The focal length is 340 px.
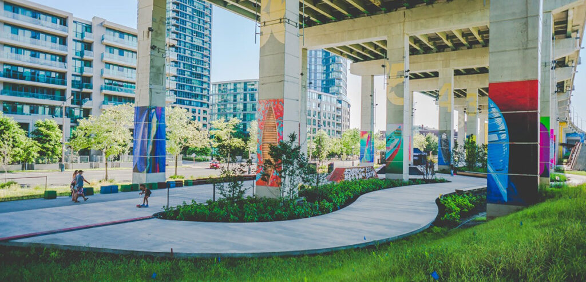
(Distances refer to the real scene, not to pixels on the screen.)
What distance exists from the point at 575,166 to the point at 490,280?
5722 centimetres

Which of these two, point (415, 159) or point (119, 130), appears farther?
point (415, 159)

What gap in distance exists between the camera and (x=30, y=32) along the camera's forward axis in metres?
52.9

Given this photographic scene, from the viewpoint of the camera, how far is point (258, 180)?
645 inches

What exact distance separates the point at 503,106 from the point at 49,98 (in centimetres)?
6340

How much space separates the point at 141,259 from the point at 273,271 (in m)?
3.63

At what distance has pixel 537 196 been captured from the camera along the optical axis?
44.3ft

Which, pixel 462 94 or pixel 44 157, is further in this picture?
pixel 462 94

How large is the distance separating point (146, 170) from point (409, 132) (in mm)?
21444

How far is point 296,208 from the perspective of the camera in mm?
14438

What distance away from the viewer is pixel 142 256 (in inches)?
346

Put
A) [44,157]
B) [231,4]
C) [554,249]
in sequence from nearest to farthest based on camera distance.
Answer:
[554,249] → [231,4] → [44,157]

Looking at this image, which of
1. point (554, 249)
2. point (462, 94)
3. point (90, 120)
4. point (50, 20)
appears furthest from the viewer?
point (462, 94)

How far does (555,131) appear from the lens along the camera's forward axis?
43.5 metres

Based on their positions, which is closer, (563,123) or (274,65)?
(274,65)

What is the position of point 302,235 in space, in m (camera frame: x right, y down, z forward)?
(0.30, 3.03, 10.88)

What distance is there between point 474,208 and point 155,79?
2059cm

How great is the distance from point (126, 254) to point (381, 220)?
8999mm

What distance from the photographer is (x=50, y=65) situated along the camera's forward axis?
55.1 meters

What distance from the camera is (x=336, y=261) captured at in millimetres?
8148

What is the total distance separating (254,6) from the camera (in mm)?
30766

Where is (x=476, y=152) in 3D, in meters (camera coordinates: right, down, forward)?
(22.38, 1.36, 41.09)

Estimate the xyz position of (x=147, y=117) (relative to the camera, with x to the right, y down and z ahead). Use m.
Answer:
(-9.49, -1.55, 22.02)
